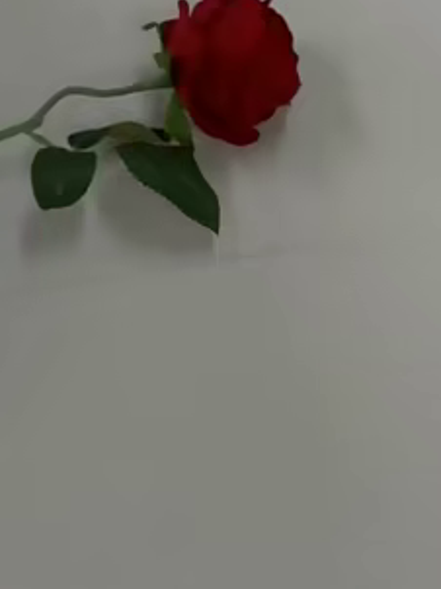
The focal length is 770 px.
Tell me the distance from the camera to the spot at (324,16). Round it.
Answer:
17 inches
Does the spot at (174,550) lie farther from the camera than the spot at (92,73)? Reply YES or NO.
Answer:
NO
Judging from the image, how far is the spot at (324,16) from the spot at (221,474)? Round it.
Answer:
10 inches
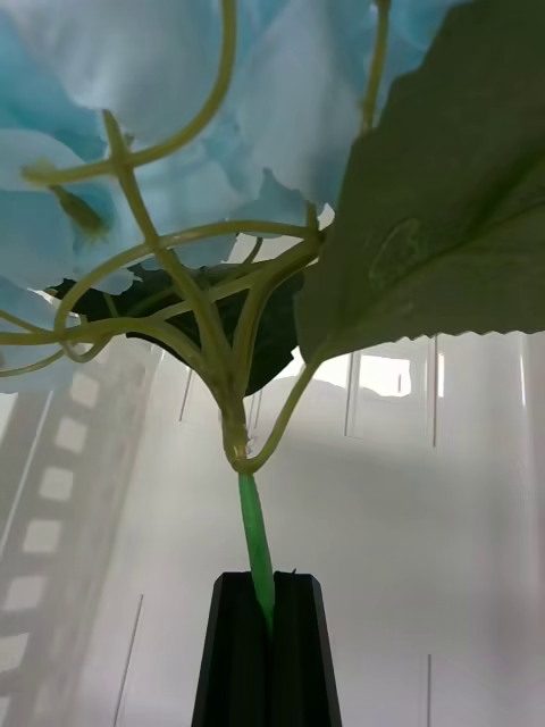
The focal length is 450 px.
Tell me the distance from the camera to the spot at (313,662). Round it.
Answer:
3 inches
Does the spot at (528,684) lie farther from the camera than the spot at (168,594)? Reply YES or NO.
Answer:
NO
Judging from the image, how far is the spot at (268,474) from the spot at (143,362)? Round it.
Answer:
4 inches
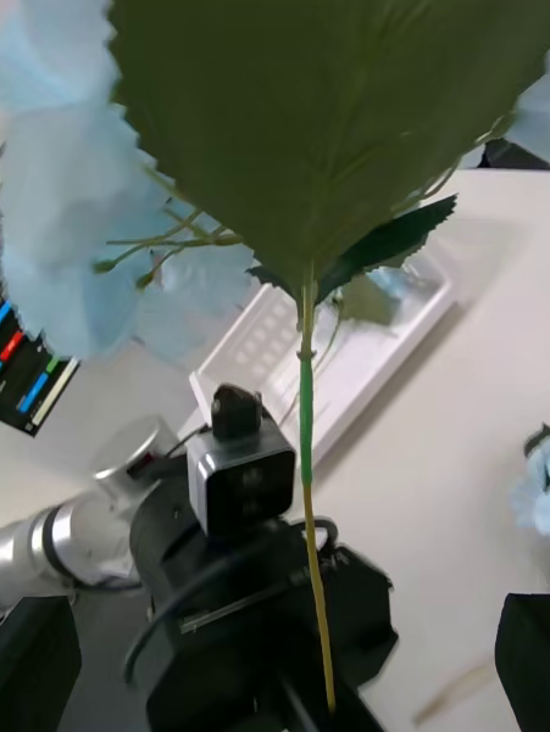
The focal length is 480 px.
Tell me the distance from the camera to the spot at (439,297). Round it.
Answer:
23 inches
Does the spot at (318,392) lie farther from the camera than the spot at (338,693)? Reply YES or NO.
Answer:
YES
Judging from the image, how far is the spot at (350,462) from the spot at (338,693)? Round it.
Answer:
17 inches
